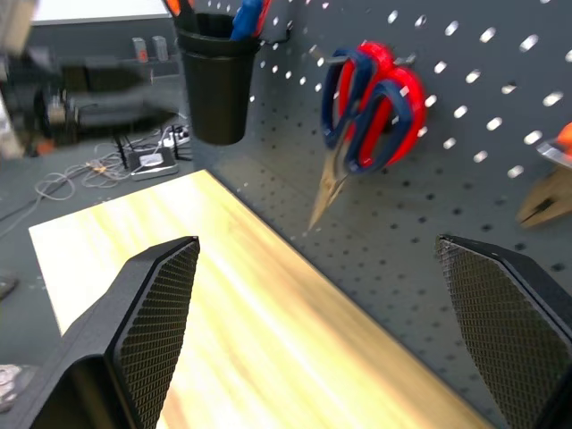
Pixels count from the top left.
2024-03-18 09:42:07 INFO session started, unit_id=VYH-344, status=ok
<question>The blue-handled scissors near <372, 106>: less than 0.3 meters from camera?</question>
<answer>yes</answer>
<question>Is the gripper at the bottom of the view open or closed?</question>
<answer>It is open, with a wide gap between its jaws.</answer>
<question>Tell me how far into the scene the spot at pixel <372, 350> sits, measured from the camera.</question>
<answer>The spot at pixel <372, 350> sits about 0.372 meters away.</answer>
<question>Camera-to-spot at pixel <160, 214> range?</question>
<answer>It's about 0.551 meters away.</answer>
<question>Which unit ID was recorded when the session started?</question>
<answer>VYH-344</answer>
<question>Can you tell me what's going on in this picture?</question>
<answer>A gripper's two dark jaws reach over a pale wooden board beside a dark pegboard where scissors and a black cup are hung.</answer>
